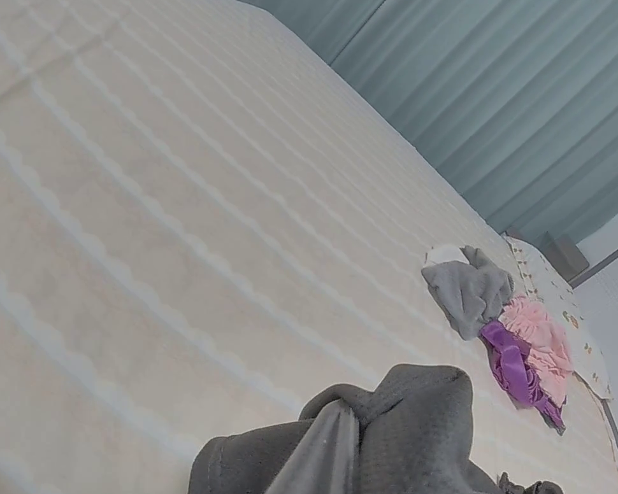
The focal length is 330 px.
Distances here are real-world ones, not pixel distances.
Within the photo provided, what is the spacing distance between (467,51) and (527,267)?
3.430 feet

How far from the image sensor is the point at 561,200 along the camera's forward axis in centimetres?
145.6

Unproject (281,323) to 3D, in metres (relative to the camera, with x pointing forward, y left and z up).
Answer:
(0.319, 0.028, -0.074)

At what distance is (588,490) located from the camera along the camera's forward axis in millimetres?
443

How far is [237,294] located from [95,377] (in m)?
0.142

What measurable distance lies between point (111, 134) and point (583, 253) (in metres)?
2.020

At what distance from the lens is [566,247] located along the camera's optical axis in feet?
4.833

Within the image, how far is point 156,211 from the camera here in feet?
1.003

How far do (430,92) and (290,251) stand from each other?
144.4 centimetres

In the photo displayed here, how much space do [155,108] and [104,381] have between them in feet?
1.086

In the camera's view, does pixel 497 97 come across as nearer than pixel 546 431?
No

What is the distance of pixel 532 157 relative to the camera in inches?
55.73

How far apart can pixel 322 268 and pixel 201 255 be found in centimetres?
15.5

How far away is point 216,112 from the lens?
478 mm

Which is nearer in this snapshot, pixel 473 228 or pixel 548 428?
pixel 548 428

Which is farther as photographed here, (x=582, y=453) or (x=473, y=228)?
(x=473, y=228)

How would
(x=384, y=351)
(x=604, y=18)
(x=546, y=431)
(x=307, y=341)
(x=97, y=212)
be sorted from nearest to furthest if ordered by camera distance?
(x=97, y=212) → (x=307, y=341) → (x=384, y=351) → (x=546, y=431) → (x=604, y=18)

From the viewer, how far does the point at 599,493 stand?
18.24 inches

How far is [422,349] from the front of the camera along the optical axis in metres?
0.432

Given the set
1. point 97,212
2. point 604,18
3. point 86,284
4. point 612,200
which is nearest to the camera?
point 86,284

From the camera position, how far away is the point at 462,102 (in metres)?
1.421

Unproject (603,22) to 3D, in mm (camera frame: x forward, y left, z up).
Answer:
(969, -1343, 1082)

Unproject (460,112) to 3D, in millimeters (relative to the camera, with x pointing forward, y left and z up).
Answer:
(1447, -734, 675)
